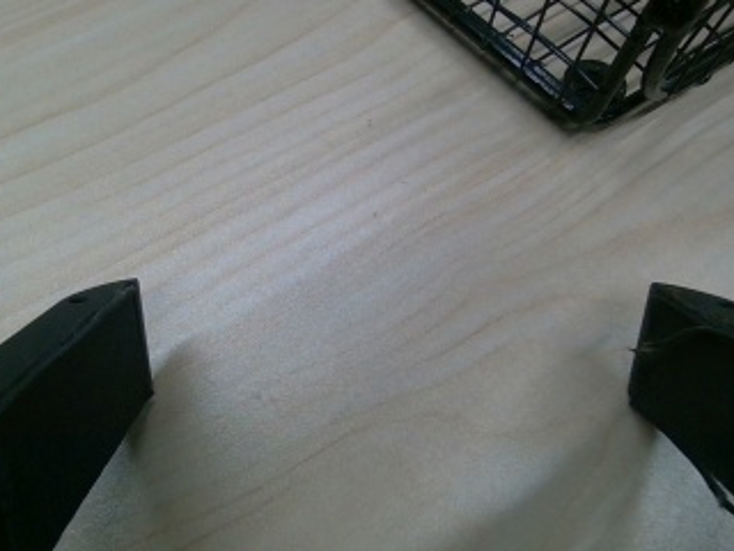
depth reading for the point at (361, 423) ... 9.4 cm
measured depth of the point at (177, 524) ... 8.6 cm
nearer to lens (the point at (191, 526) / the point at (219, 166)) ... the point at (191, 526)
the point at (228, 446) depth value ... 9.2 cm
